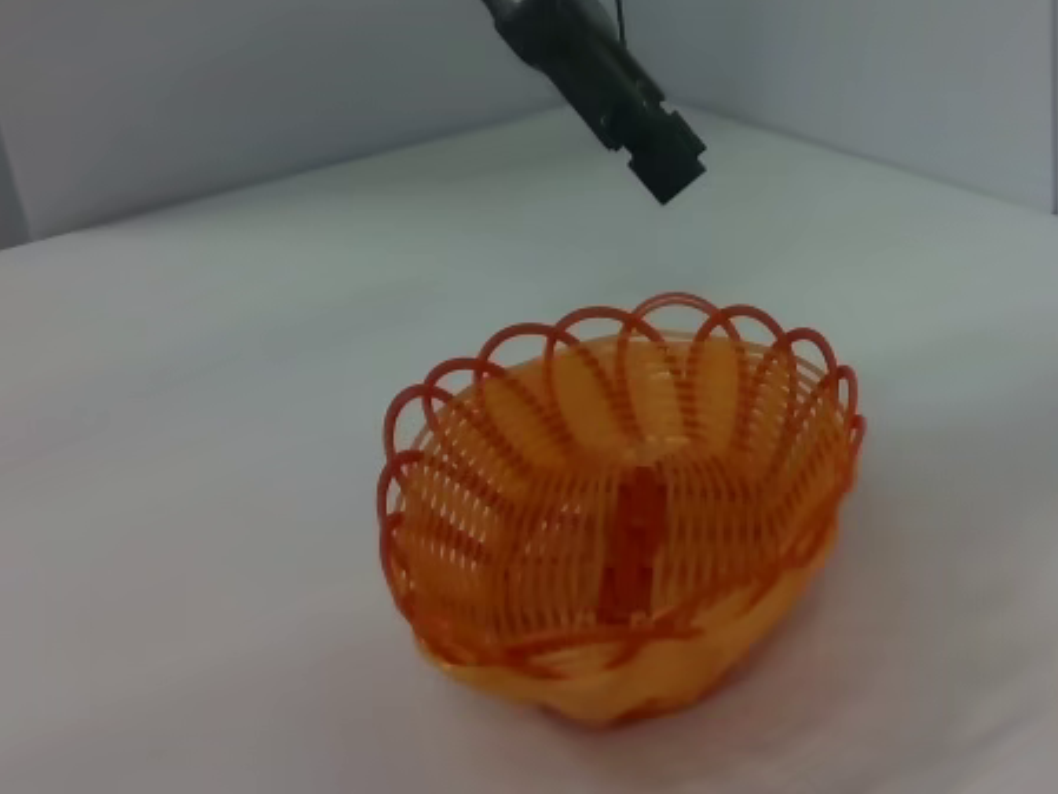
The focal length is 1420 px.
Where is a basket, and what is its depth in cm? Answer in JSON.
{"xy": [611, 510], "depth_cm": 40.5}
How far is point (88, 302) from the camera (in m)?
0.695
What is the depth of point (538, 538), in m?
0.394
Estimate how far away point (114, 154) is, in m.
0.814
